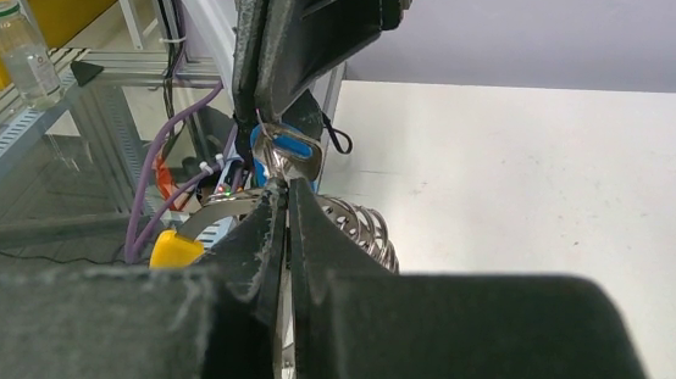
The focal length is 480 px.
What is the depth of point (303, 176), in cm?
15.0
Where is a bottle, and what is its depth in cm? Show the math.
Position in the image: (21, 45)
Edges: (1, 2), (49, 106)
Apparent span = √((49 − 1)² + (106 − 2)²) = 115 px
Real span ≈ 16.8 cm
Depth = focal length × real span ÷ apparent span = 480 × 16.8 ÷ 115 = 70.1 cm
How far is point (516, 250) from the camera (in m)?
0.477
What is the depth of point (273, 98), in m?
0.142
